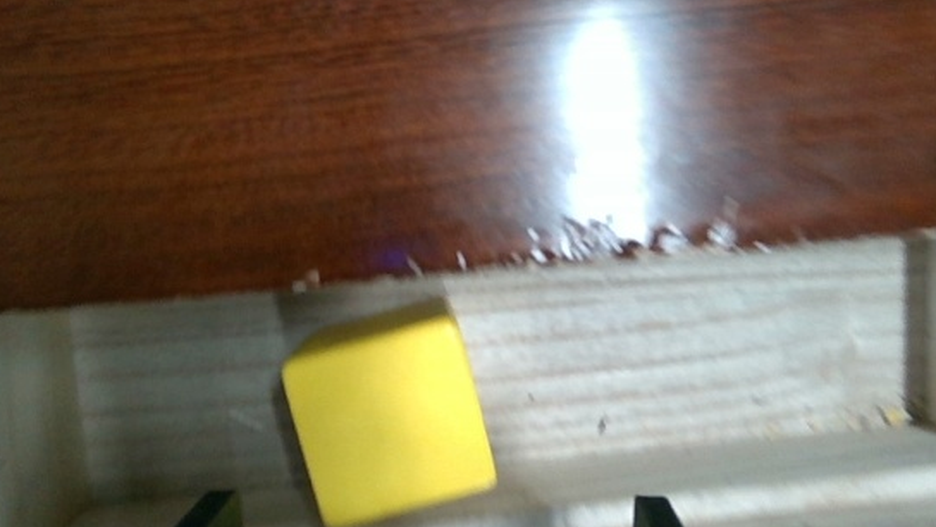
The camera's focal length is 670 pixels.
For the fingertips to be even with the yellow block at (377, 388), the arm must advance 2.1 cm.
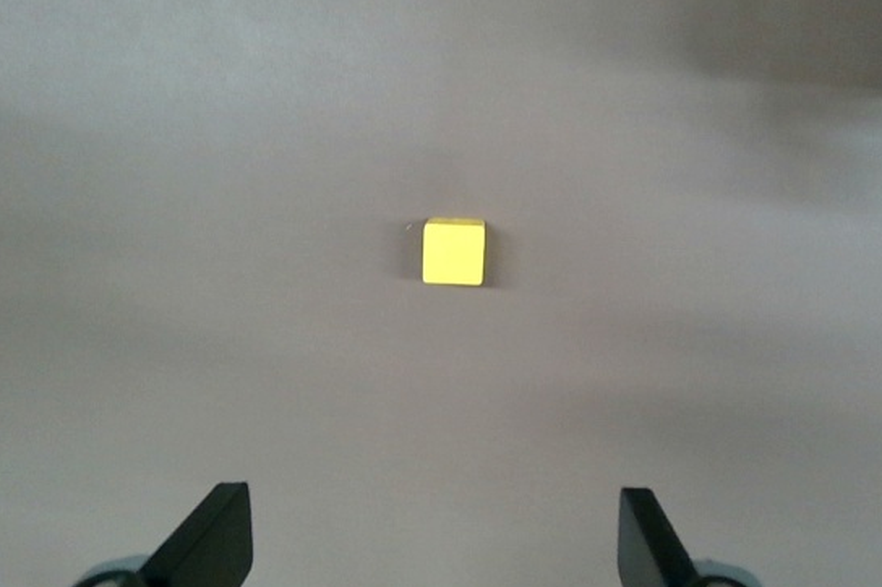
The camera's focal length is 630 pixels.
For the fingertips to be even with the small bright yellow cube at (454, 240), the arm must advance 36.0 cm.
